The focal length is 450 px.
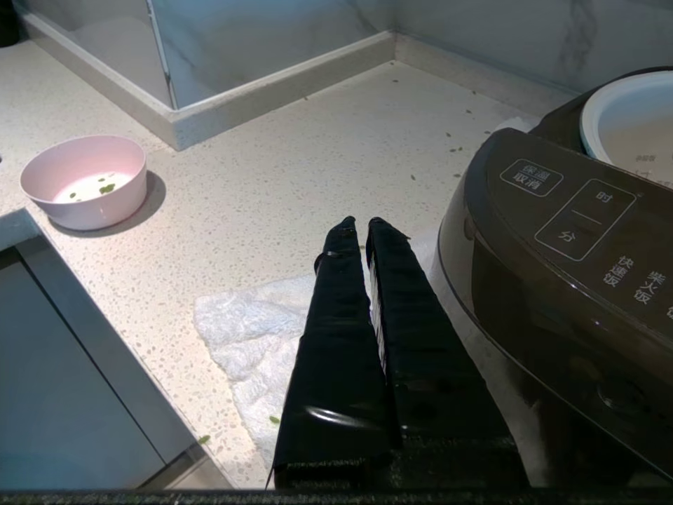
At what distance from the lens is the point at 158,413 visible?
84.5cm

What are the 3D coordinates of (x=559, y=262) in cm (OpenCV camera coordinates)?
(7.8, 0.4, 15.8)

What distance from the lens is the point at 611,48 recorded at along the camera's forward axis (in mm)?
530

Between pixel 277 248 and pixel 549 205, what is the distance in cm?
28.8

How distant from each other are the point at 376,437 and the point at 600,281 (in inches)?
4.51

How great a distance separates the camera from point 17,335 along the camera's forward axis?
55.1 centimetres

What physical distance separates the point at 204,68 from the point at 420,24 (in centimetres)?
36.0

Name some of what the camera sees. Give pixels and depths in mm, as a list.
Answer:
- rice cooker (618, 280): 150 mm
- white towel (247, 330): 345 mm

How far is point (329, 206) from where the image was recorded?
1.554 ft

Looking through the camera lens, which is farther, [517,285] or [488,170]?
[488,170]

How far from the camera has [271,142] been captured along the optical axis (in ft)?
1.835

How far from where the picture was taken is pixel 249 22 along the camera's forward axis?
0.539m

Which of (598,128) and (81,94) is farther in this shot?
(81,94)

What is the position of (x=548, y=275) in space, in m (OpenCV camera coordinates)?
(0.074, 0.008, 0.157)

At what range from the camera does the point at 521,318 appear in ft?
0.547

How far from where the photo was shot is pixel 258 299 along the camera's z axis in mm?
370

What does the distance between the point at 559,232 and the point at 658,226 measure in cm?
3.5

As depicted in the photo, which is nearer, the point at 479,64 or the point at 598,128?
the point at 598,128
